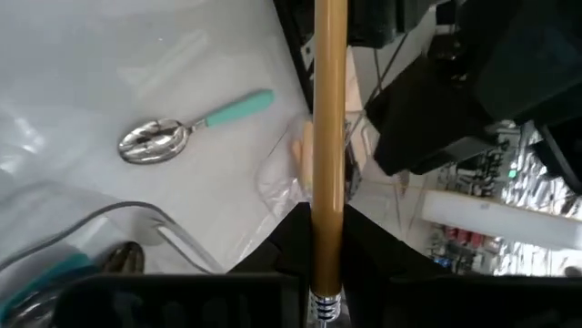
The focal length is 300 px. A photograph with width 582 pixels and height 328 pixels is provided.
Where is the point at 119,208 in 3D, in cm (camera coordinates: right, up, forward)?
(-15.2, -3.7, 25.6)

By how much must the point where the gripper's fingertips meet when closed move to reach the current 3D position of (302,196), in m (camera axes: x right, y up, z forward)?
(0.004, -0.037, 0.423)

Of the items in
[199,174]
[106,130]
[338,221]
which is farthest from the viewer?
[199,174]

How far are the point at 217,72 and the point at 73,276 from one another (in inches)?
8.95

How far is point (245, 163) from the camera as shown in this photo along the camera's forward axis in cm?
38.6

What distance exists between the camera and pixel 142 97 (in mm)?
256

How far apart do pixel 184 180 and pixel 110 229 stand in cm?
8.1

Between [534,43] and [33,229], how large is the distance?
1.008ft

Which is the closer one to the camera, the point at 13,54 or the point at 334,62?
the point at 334,62

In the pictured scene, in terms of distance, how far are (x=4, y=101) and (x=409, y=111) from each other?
0.253 metres

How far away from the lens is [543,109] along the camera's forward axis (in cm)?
15.6

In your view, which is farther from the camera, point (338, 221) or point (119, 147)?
point (119, 147)

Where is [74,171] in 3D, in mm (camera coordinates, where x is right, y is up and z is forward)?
(-167, -5, 222)

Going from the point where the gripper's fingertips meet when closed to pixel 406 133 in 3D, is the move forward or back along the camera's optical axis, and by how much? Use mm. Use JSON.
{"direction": "forward", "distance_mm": 71}

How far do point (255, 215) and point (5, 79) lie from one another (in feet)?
0.975

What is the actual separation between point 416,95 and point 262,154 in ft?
0.863

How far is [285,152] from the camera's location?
46.2 centimetres

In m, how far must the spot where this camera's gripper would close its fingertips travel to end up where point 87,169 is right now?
0.211

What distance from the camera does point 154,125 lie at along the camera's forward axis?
267 mm

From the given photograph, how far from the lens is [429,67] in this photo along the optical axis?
0.183 m

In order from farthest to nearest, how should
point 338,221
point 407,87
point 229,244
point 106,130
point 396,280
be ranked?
point 229,244
point 106,130
point 407,87
point 338,221
point 396,280

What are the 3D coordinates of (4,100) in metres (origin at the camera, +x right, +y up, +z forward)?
(-0.182, 0.041, 0.184)

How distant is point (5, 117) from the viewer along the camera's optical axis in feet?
0.608

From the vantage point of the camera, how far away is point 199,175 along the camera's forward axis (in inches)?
12.77

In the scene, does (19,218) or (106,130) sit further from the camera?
(106,130)

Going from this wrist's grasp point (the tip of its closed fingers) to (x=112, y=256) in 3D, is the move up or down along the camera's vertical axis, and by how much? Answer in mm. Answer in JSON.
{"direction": "down", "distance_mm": 59}

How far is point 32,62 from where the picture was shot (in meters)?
0.192
